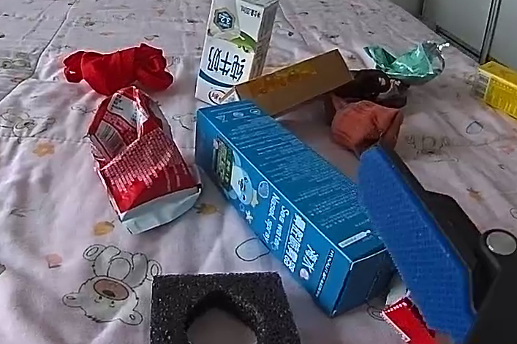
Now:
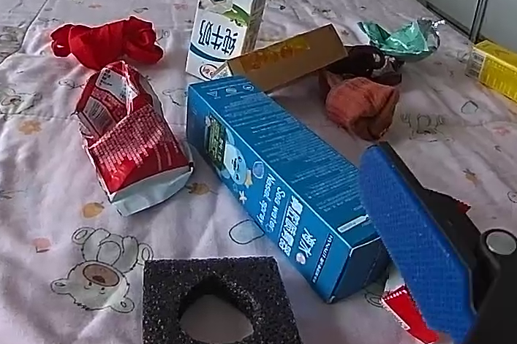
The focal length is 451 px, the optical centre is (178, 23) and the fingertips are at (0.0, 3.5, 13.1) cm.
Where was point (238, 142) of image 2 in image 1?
[245, 164]
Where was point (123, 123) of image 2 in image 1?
[133, 145]
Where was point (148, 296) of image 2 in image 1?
[156, 308]
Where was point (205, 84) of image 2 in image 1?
[214, 108]
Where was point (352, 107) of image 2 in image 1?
[357, 130]
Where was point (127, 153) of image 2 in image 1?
[137, 175]
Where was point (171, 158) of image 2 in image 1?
[180, 180]
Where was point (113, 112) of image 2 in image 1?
[124, 135]
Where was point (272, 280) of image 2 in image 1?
[276, 294]
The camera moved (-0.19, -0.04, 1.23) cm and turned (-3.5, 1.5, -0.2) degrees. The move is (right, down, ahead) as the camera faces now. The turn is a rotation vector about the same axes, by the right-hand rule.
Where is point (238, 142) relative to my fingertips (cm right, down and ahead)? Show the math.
Match in image 1: (245, 164)
Lens distortion: small
Without the rotation = (245, 164) rotated by (3.5, -1.5, 0.2) degrees = (232, 134)
Disparity in y = 134 − 142 = -8 px, too small to triangulate
Depth by eye ≈ 26.1 cm
Right of the camera ≈ 3.6 cm
Down from the camera ≈ 7.1 cm
Offset = (right, down, depth) − fingertips = (3.6, 7.1, 26.1) − (0.0, 3.5, 13.1) = (3.6, 3.6, 13.0) cm
Is that point where the fingertips would close? no
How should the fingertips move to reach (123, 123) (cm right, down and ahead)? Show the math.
Match in image 1: (133, 145)
Lens distortion: small
Without the rotation = (133, 145) rotated by (3.5, -1.5, 0.2) degrees = (121, 116)
Disparity in y = 116 − 123 = -7 px, too small to triangulate
Depth by eye ≈ 29.2 cm
Right of the camera = (x − centre x) × depth / focal length = (123 − 178) × 29.2 / 451 = -3.6 cm
Down from the camera = (y − centre y) × depth / focal length = (123 − 23) × 29.2 / 451 = 6.5 cm
Offset = (right, down, depth) − fingertips = (-3.6, 6.5, 29.2) − (0.0, 3.5, 13.1) = (-3.6, 3.0, 16.1) cm
Is that point where the fingertips would close? no
